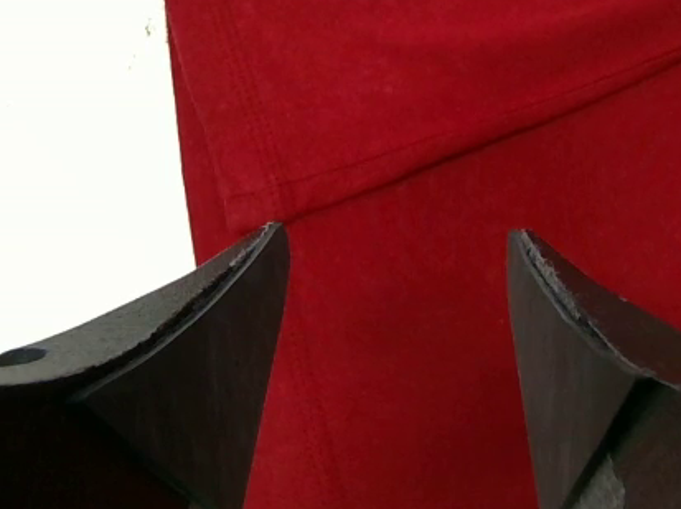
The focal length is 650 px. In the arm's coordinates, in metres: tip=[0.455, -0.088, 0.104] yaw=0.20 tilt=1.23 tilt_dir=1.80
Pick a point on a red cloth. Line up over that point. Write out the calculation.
Red cloth: at (647, 37)
Going straight down, the gripper lands at: (417, 294)
Offset right in the picture: about 0.086 m
Offset up in the picture: about 0.095 m
Picture right, in the arm's axes = (cos(yaw), sin(yaw)) = (cos(0.20), sin(0.20)) = (0.980, 0.199)
Picture up, in the arm's axes = (-sin(yaw), cos(yaw)) = (-0.199, 0.980)
Move = offset right * picture right + offset up * picture up = 0.086 * (0.980, 0.199) + 0.095 * (-0.199, 0.980) = (0.065, 0.110) m
Target = tip + move = (0.455, -0.088) + (0.065, 0.110) = (0.520, 0.022) m
Distance to move = sqrt(0.065^2 + 0.110^2) = 0.128 m
Lined up already (within 0.02 m)? 0.128 >= 0.02, so no
